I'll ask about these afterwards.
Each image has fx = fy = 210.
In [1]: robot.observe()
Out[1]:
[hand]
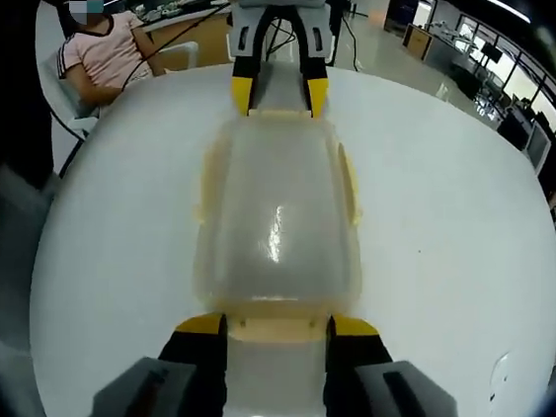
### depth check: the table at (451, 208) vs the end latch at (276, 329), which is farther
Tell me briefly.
The table lies farther out.

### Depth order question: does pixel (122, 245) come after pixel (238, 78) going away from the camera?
nope

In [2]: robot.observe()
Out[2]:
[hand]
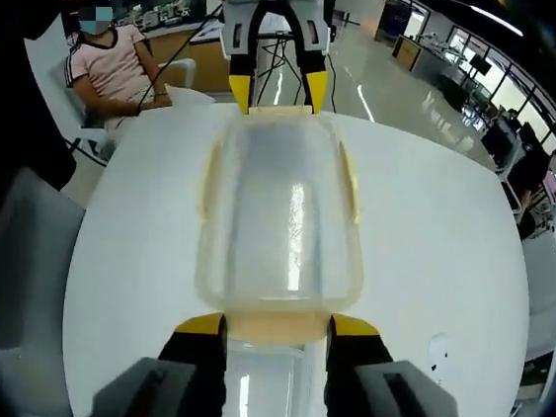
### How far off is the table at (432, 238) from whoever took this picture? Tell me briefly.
The camera is 286mm from the table at (432, 238).

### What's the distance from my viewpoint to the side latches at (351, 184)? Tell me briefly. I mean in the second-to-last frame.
I'd say 155mm.

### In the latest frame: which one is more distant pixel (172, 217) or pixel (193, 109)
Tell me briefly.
Pixel (193, 109).

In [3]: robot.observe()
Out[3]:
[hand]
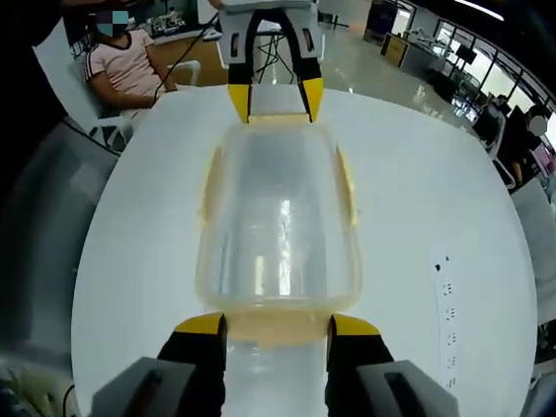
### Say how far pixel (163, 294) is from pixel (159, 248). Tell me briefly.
Roughly 64mm in a straight line.

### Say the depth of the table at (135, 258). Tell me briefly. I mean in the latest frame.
It's 232mm away.

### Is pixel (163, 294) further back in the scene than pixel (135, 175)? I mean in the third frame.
nope

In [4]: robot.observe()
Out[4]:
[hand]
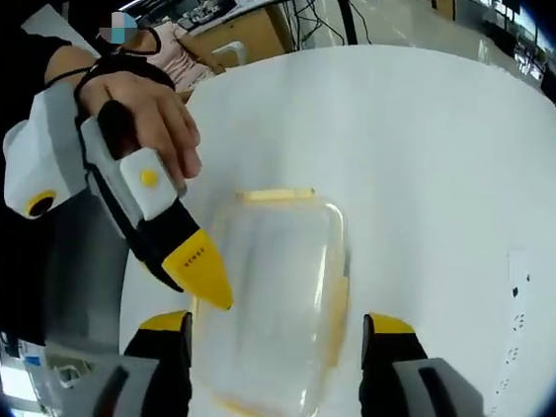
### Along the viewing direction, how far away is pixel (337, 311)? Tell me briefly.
177mm or so.

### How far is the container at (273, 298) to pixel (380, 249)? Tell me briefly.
119mm or so.

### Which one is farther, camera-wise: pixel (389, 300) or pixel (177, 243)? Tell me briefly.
Pixel (389, 300) lies farther out.

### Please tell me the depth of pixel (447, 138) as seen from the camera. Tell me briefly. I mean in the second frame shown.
I'd estimate 1980mm.

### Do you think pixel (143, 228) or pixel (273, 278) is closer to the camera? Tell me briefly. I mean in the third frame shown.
The closer one is pixel (273, 278).

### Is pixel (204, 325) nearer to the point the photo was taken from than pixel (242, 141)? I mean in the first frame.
yep

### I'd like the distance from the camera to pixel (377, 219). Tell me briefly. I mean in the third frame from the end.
Pixel (377, 219) sits about 291mm away.

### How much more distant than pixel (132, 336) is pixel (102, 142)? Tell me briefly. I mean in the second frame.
311mm more distance.

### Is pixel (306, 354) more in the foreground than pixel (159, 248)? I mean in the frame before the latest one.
yep

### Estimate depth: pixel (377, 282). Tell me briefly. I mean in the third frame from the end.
I'd estimate 244mm.

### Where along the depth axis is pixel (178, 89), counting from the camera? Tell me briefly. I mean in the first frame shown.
Maybe 248mm.

